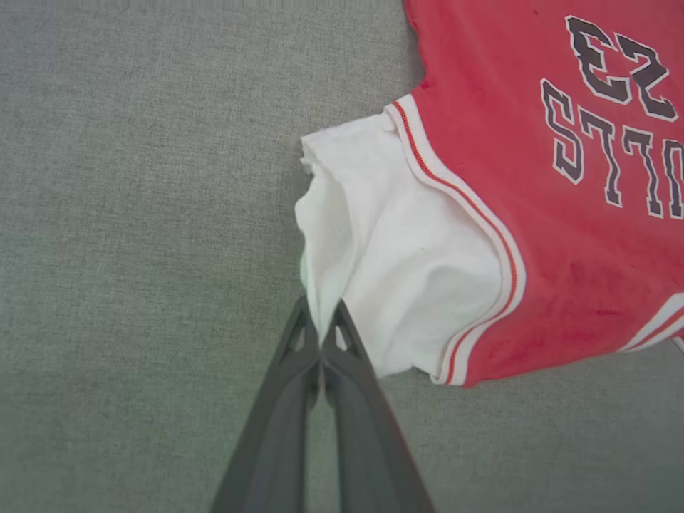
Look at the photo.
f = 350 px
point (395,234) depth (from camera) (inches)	5.8
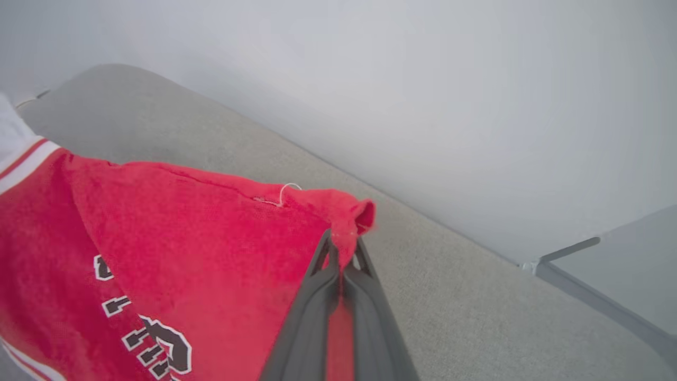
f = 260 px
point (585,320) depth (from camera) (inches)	12.9
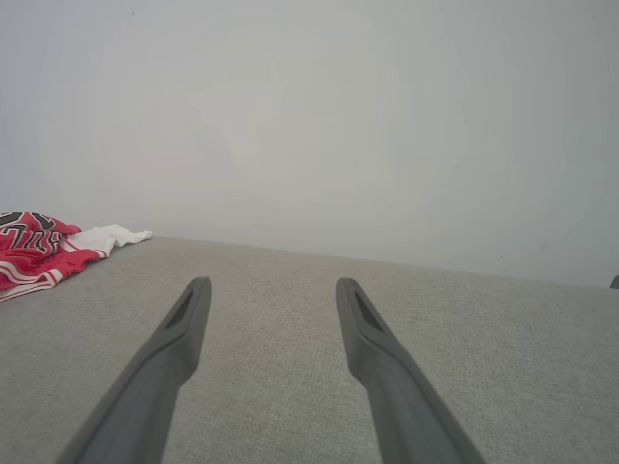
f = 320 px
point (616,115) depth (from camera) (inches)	16.2
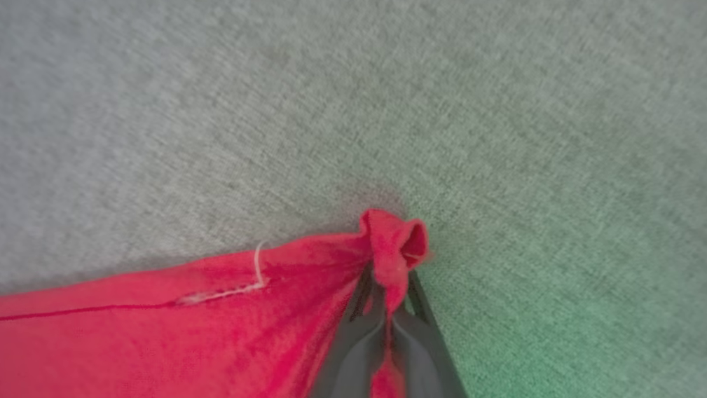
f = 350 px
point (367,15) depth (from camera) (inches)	3.2
